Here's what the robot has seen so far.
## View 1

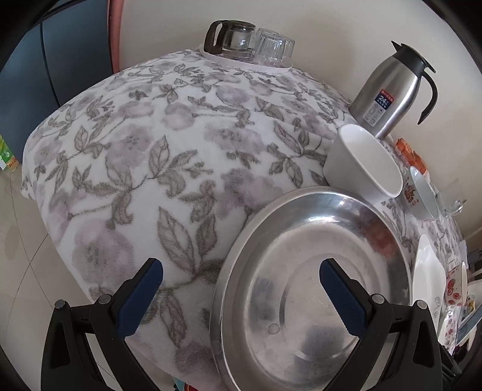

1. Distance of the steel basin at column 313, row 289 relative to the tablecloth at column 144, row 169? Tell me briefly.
It comes to 20.7 cm.
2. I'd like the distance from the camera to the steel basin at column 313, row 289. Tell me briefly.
The depth is 15.2 cm.
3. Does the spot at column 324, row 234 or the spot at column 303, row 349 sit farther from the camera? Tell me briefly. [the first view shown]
It's the spot at column 324, row 234.
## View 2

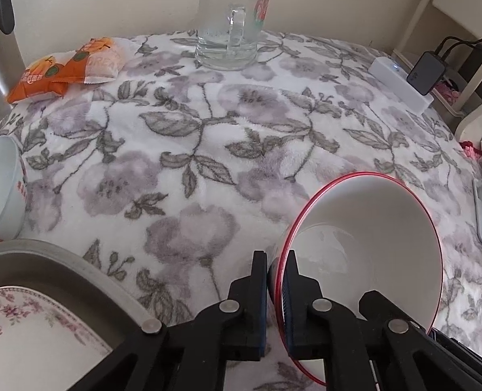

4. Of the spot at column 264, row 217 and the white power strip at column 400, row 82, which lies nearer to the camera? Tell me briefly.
The spot at column 264, row 217 is nearer.
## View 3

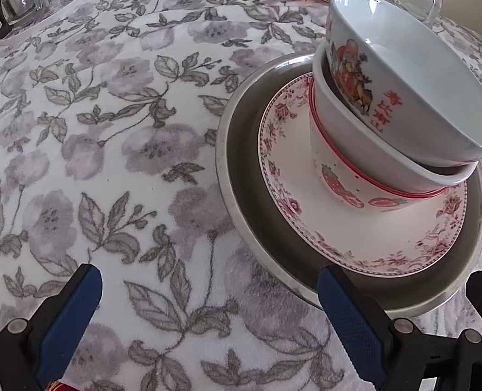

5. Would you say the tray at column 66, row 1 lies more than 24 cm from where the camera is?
yes
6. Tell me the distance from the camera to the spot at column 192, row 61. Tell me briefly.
That's 30.8 cm.
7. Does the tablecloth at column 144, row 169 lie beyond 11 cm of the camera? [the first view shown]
yes
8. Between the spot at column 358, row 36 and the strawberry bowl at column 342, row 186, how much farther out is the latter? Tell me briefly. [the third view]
Looks like 7.9 cm.
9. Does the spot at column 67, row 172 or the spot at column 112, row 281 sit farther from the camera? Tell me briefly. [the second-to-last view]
The spot at column 67, row 172 sits farther back.
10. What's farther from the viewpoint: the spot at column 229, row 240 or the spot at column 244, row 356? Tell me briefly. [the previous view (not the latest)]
The spot at column 229, row 240 sits farther back.
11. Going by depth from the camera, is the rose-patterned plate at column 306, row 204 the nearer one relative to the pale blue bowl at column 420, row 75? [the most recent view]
no
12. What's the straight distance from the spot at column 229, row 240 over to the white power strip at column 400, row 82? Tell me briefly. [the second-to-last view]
Estimated: 34.7 cm.
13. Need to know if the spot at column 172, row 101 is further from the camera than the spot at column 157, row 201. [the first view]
yes
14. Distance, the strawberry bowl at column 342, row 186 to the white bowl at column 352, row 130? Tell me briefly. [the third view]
About 5.3 cm, straight-line.
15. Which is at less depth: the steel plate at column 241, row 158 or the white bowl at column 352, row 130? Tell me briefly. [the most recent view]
The white bowl is nearer.
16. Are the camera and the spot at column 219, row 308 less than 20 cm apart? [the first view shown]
yes
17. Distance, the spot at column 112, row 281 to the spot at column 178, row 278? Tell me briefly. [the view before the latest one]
That's roughly 6.6 cm.
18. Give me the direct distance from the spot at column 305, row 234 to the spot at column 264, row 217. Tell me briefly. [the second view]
About 3.8 cm, straight-line.
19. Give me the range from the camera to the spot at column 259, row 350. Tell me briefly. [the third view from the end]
11.8 cm or so.
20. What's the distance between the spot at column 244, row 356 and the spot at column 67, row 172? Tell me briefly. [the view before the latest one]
Just about 21.8 cm.
